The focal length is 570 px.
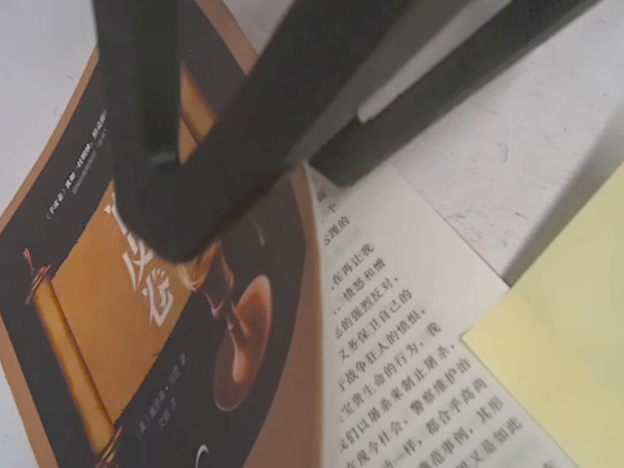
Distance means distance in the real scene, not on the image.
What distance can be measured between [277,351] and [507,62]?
0.090 metres

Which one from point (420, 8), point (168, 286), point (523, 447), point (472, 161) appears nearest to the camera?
point (420, 8)

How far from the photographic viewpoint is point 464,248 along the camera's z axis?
0.529ft

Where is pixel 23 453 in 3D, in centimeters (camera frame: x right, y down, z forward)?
(-10.2, 7.2, 19.4)

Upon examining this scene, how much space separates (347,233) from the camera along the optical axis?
0.173 m

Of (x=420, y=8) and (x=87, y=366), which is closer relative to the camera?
(x=420, y=8)

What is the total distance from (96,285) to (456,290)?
12.4cm

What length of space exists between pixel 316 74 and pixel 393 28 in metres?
0.010

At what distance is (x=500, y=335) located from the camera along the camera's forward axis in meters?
0.152

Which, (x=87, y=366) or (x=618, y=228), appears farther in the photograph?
(x=87, y=366)

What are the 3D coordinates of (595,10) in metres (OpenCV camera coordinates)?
(0.078, -0.059, 0.167)

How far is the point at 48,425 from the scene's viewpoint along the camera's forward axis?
193 mm

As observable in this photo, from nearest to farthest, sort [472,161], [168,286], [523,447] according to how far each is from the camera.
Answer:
[523,447]
[472,161]
[168,286]

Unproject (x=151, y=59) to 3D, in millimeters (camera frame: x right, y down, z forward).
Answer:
(-24, -24, 80)

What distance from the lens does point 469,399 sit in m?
0.151

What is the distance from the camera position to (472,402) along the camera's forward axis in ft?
0.494

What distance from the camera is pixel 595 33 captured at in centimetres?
16.5

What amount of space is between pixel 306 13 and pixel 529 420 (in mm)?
116

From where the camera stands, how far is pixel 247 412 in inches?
6.40

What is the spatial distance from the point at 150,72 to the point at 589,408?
12.2cm

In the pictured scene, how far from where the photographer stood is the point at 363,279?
0.550 ft

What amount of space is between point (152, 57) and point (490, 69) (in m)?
0.069

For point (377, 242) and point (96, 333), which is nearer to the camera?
point (377, 242)
